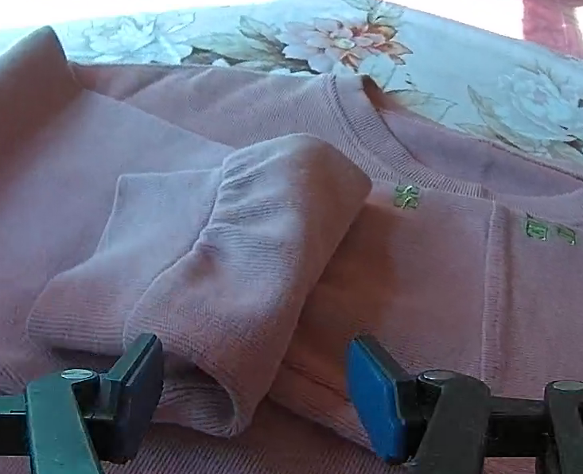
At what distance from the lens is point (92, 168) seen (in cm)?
28.2

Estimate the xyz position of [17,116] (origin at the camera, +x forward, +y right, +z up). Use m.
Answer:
(0.288, -0.144, 0.063)

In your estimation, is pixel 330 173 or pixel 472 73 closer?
pixel 330 173

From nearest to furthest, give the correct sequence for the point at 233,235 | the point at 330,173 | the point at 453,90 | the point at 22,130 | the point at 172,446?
the point at 172,446
the point at 233,235
the point at 330,173
the point at 22,130
the point at 453,90

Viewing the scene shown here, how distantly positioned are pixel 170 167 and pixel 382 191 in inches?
4.08

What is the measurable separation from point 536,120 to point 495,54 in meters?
0.088

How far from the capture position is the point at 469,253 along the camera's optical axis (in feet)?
0.859

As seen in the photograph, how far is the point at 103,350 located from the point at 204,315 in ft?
0.111

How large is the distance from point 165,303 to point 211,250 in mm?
34

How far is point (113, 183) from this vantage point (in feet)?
0.903

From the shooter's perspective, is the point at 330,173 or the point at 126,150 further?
the point at 126,150

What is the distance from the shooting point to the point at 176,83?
0.345 metres

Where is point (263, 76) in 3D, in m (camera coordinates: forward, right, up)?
(0.356, -0.017, 0.098)

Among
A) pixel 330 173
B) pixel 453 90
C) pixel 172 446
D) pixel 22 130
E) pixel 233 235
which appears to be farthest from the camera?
pixel 453 90

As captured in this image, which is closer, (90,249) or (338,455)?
(338,455)

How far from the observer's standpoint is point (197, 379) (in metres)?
0.179

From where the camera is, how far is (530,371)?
21.8cm

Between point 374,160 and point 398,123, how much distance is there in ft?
0.109

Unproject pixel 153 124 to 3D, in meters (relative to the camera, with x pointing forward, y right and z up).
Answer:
(0.312, -0.075, 0.061)

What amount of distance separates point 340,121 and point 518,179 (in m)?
0.104

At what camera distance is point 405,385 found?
0.328 feet

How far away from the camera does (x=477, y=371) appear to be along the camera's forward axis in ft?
0.703

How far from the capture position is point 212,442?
0.187 meters
